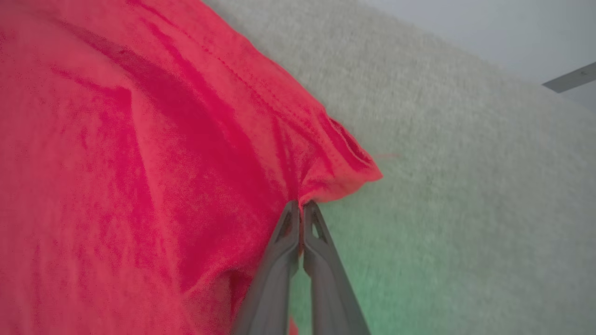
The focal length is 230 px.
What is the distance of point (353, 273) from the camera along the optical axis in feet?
0.426

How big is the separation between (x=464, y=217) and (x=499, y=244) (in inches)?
1.15

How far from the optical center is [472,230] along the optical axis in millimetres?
143

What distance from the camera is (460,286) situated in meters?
0.137

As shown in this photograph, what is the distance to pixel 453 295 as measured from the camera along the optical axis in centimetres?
13.5

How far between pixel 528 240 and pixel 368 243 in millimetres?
113

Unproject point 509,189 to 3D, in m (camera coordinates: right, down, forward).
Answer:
(0.141, 0.014, 0.149)

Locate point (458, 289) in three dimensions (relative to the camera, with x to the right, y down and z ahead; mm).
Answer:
(98, 74, 136)

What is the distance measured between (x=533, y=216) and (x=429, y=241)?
81mm

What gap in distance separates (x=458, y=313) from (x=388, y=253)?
0.057m

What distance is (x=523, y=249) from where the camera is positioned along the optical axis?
144 millimetres

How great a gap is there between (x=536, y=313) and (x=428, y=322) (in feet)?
0.257

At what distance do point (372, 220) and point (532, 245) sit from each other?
113mm

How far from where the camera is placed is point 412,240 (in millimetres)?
138

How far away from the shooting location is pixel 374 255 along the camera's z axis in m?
0.134

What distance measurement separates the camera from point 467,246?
14.1cm

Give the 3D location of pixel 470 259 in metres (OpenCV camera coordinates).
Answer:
(0.108, 0.057, 0.140)

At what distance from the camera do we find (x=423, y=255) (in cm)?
13.7
